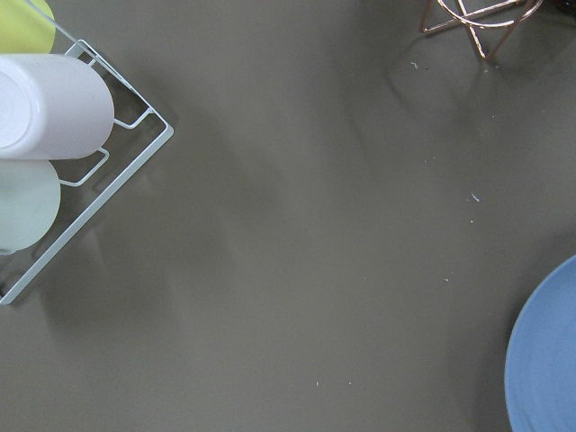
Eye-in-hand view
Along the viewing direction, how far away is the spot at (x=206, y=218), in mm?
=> 378
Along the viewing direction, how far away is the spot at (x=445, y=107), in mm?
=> 364
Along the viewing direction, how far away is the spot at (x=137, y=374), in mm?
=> 369
